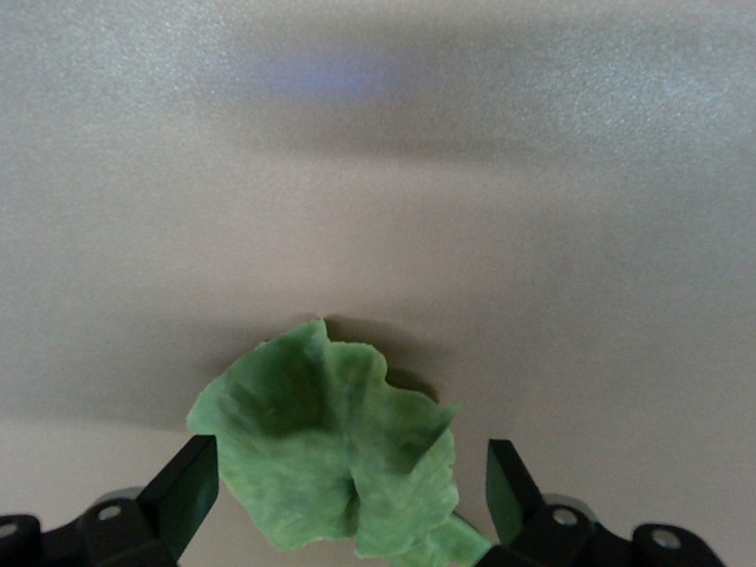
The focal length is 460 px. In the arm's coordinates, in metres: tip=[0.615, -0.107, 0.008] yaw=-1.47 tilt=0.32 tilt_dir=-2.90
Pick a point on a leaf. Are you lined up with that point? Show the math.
Leaf: pixel (325, 456)
Spot straight below the gripper: (352, 461)
Error right in the picture ≈ -0.010 m
Error up in the picture ≈ 0.005 m
Picture right, in the arm's axes = (cos(yaw), sin(yaw)) = (cos(-1.47), sin(-1.47)) = (0.101, -0.995)
Picture up, in the arm's axes = (-sin(yaw), cos(yaw)) = (0.995, 0.101)
Move = error right · picture right + error up · picture up = -0.010 · (0.101, -0.995) + 0.005 · (0.995, 0.101) = (0.004, 0.010) m
New position = tip + move = (0.615, -0.107) + (0.004, 0.010) = (0.619, -0.097) m
Length of the move = √(0.004² + 0.010²) = 0.011 m
Lined up (within 0.02 m)? 0.011 < 0.02, so yes
